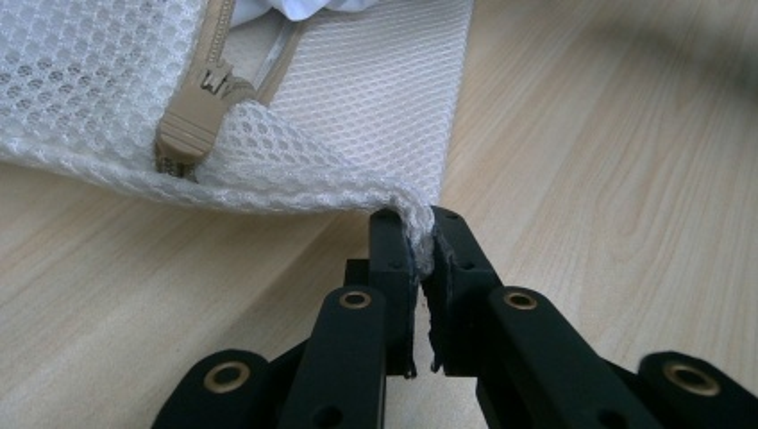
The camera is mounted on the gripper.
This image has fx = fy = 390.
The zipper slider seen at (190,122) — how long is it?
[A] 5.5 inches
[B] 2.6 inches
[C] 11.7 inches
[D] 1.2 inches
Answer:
D
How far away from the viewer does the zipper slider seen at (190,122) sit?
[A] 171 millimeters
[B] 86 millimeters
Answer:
B
